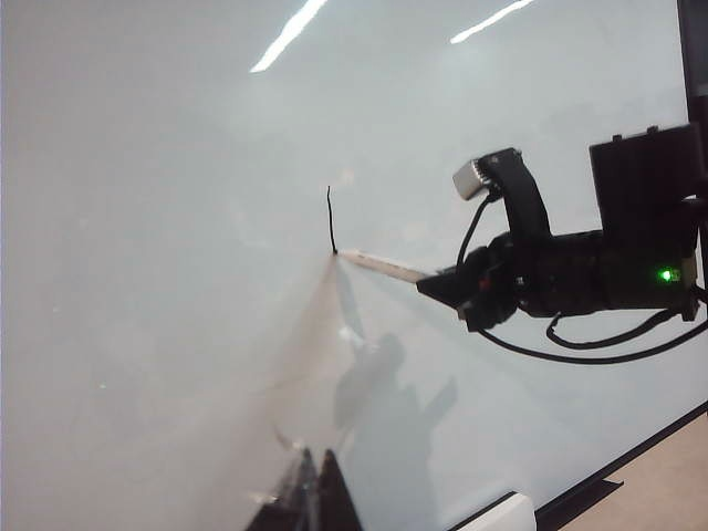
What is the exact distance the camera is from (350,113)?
0.503 meters

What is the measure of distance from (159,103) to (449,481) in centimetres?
50.5

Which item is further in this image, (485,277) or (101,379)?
(101,379)

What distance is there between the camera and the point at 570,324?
661mm

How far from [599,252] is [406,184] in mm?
248

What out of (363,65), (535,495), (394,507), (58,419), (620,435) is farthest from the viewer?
(620,435)

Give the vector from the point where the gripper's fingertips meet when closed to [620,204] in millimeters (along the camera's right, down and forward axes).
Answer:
(167, -77, 216)

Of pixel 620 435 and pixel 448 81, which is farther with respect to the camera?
pixel 620 435

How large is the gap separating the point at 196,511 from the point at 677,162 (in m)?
0.477

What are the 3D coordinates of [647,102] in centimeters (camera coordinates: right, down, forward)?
(39.1, -22.7, 69.5)

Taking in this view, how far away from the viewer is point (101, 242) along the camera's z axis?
41.9cm

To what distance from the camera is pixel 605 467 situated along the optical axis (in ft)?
2.336

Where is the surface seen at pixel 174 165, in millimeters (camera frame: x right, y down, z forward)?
(-164, -88, 437)

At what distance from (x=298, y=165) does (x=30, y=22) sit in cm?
23.5

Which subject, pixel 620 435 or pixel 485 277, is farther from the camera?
pixel 620 435

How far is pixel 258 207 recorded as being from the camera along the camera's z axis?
47.1cm

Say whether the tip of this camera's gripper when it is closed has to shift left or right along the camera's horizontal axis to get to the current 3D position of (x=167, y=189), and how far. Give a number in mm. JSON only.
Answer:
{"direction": "left", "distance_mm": 161}

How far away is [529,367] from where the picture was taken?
2.084ft

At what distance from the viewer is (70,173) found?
0.405m

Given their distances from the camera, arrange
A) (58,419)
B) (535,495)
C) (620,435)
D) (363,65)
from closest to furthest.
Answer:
(58,419), (363,65), (535,495), (620,435)

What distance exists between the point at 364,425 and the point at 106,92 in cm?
39.7

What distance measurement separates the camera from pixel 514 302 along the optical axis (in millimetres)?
372

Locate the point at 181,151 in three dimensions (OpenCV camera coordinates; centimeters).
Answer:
(-15.8, -10.1, 43.8)

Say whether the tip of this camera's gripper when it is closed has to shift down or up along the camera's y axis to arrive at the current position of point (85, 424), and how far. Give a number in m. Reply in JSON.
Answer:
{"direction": "down", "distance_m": 0.095}

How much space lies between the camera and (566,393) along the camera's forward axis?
26.29 inches

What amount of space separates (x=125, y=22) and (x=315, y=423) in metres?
0.401

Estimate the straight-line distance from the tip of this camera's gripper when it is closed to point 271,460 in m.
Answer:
0.438
